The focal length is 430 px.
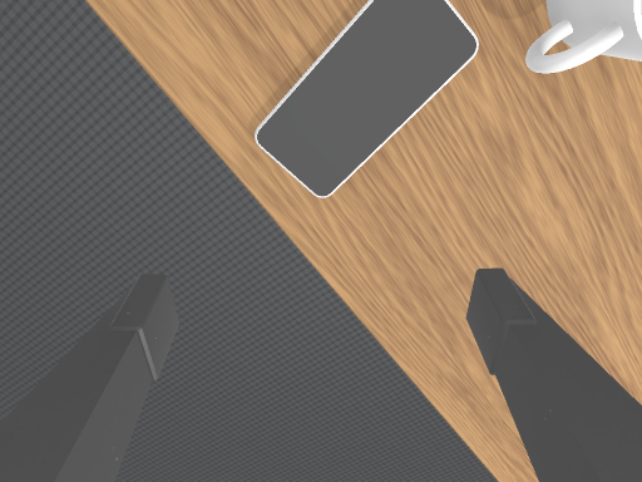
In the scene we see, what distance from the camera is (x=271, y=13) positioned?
29.2 centimetres

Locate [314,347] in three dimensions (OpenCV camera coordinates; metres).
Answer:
(-0.026, 0.394, 1.611)

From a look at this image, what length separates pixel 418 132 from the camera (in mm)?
330

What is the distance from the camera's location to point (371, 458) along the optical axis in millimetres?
1916

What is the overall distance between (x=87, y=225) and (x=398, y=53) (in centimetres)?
134.1

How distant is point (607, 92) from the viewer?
12.41 inches

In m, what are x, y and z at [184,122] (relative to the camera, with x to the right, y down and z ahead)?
(-0.383, -0.333, 1.220)

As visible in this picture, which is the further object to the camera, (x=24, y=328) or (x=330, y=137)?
(x=24, y=328)

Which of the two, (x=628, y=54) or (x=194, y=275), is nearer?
(x=628, y=54)

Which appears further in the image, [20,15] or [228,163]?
[20,15]

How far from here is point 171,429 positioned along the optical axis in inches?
72.05

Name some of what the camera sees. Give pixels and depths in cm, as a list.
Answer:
- phone (365,89): 30.7 cm

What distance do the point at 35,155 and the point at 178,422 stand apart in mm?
1168

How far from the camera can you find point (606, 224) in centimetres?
36.6

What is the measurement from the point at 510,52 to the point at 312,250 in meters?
0.212

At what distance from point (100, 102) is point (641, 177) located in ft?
4.114

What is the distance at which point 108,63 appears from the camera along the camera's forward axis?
45.16 inches

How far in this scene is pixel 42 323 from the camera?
5.122 feet
